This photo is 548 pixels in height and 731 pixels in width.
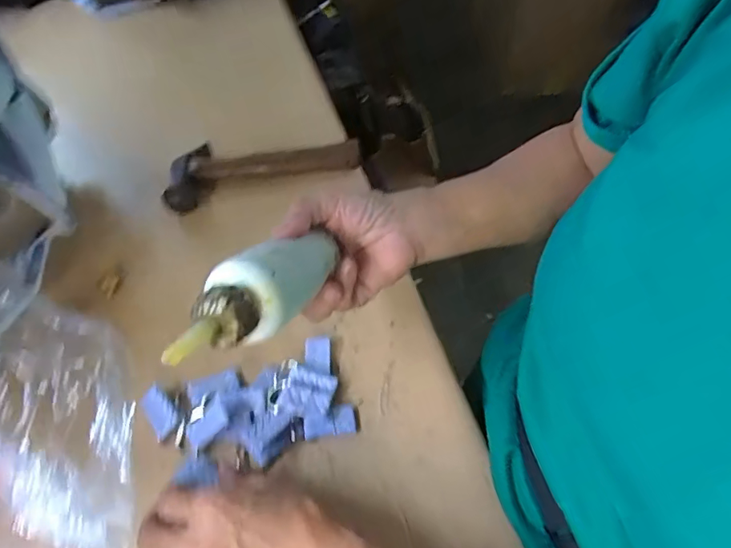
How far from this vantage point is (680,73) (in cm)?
22.4

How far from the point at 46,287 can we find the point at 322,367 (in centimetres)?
25.6

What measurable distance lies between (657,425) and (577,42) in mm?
1867

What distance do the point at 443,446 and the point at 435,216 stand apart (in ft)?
0.544

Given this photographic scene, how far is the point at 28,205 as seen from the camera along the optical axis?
14.91 inches

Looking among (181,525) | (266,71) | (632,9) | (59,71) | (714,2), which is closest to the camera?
(714,2)

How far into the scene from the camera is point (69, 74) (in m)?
0.803

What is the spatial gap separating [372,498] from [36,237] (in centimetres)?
33.7

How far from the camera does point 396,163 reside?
1.262 metres

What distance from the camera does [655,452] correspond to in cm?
22.4

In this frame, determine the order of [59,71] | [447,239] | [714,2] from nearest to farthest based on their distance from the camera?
1. [714,2]
2. [447,239]
3. [59,71]

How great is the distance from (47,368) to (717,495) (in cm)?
37.0

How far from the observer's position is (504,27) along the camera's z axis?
1.665 metres

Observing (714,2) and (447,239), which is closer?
(714,2)

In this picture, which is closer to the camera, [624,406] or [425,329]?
[624,406]

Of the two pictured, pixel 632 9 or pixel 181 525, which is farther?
pixel 632 9

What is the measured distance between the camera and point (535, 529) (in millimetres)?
297

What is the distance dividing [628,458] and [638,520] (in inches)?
1.06

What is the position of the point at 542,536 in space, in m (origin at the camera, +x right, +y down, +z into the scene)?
(0.106, 0.157, 0.294)

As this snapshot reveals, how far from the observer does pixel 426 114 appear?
1253 millimetres

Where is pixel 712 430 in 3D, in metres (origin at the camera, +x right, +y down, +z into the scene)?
(0.141, 0.064, 0.200)

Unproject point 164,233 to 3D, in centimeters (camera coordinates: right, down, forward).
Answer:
(-19.9, -4.0, 48.8)

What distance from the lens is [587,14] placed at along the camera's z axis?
167.9 cm
